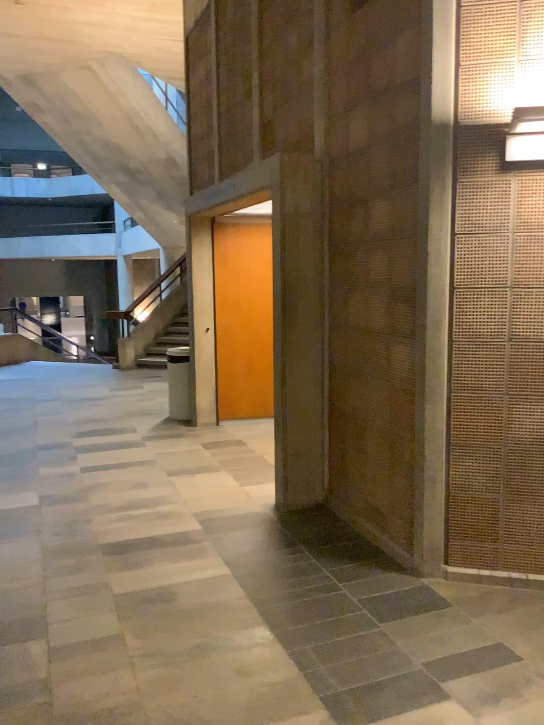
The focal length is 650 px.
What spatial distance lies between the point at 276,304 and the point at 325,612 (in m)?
1.92

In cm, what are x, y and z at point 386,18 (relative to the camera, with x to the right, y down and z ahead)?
(58, -174, 324)

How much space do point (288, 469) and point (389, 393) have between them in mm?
1039

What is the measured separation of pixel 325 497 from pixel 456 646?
5.48ft

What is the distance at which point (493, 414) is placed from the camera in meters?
3.11

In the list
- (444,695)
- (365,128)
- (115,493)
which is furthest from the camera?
(115,493)

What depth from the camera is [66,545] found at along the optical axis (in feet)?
12.1

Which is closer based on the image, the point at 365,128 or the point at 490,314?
the point at 490,314

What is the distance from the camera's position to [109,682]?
2460 millimetres

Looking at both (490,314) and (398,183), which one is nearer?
(490,314)

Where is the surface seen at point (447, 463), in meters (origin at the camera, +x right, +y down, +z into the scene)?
(0.87, 0.50, 3.20)

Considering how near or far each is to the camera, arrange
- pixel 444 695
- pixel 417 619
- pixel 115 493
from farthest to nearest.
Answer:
pixel 115 493
pixel 417 619
pixel 444 695

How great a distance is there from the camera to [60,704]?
2.35m

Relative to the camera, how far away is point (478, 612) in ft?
9.59

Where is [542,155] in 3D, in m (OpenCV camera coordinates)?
(1.21, -0.93, 2.87)

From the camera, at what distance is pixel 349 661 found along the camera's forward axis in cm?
258

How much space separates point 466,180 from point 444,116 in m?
0.31

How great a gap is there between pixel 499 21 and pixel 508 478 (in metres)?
2.11

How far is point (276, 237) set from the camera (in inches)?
161

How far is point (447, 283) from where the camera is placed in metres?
3.07

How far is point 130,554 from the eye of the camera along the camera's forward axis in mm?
3548

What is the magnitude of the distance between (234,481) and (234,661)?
2.27 metres

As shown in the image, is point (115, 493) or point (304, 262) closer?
point (304, 262)
